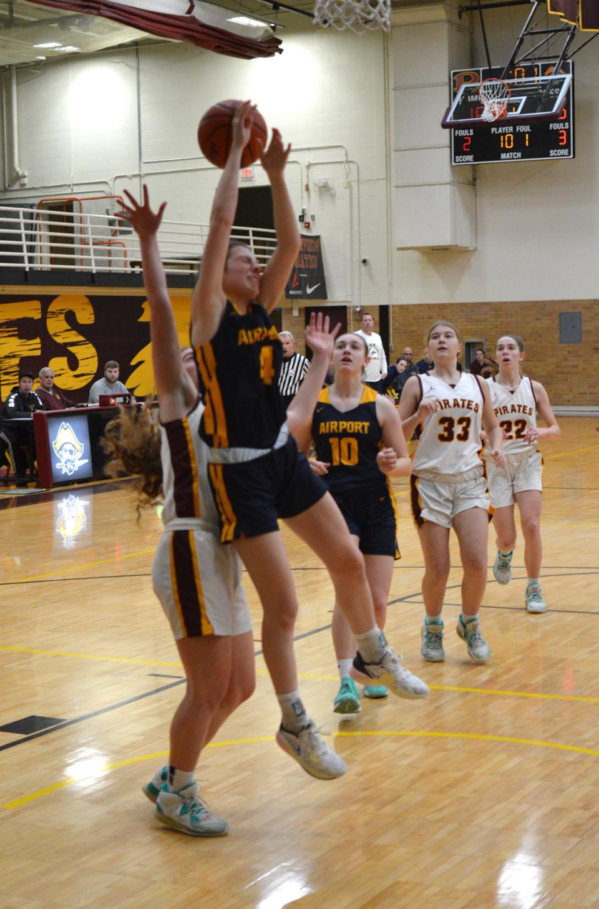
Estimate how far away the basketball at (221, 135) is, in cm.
356.6
